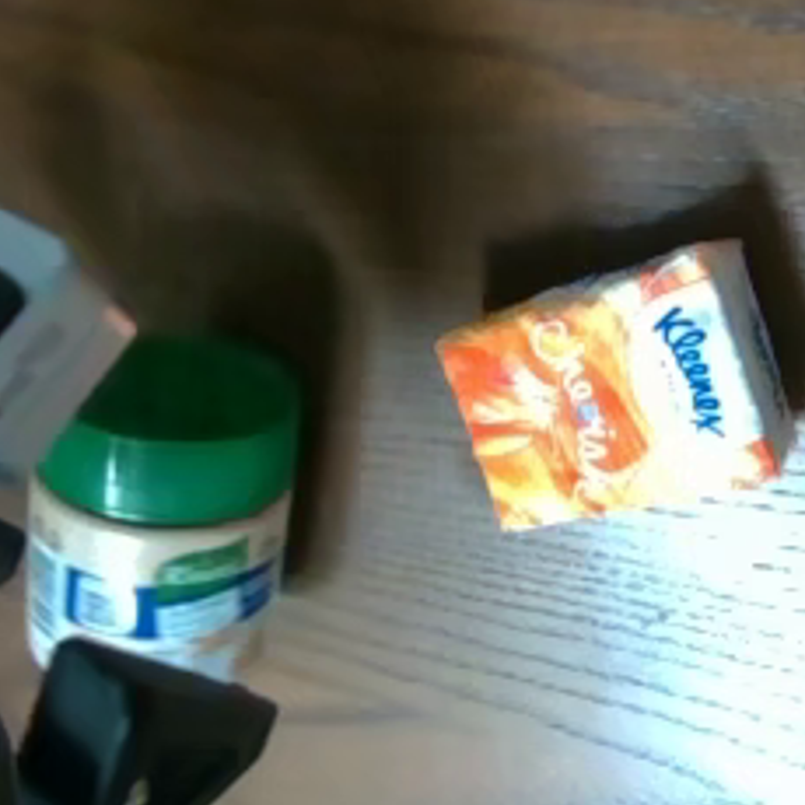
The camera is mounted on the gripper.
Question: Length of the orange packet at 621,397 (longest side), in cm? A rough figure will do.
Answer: 7cm

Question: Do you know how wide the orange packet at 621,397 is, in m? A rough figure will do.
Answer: 0.05m

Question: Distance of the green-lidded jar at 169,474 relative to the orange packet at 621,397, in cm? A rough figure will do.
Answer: 12cm

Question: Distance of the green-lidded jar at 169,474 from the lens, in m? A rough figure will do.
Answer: 0.28m

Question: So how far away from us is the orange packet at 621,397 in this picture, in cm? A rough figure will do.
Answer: 25cm

